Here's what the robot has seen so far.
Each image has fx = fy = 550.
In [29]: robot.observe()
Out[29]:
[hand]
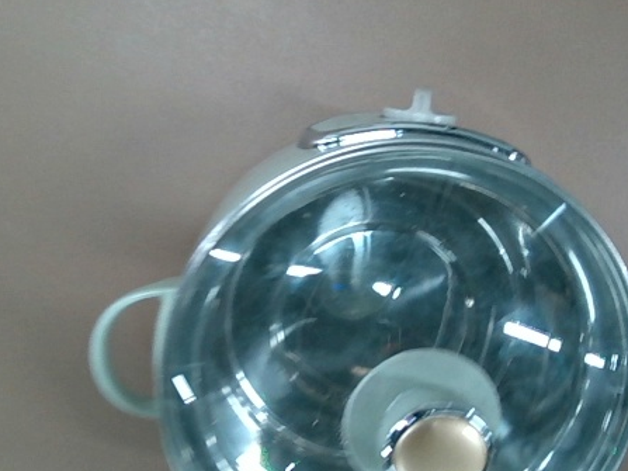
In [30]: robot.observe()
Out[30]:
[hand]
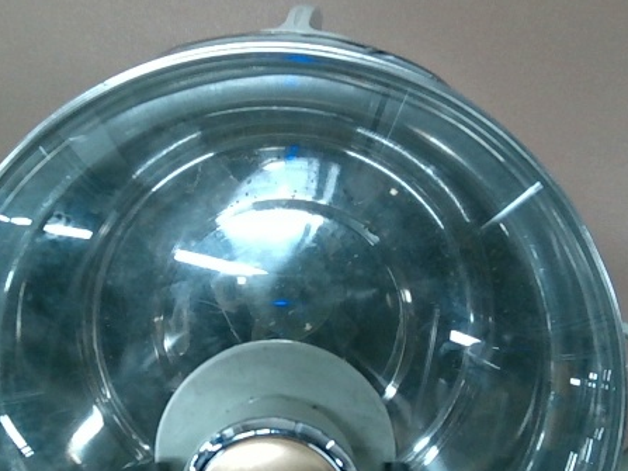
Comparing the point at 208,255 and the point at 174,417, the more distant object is the point at 208,255.
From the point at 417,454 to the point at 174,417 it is 9 cm.
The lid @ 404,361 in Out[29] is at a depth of 22 cm.
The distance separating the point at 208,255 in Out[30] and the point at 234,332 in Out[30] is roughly 3 cm.
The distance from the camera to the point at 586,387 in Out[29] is 26 cm.
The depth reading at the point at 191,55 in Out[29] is 36 cm.
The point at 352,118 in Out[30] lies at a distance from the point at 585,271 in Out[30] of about 9 cm.
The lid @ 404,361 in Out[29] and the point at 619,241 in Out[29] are 27 cm apart.
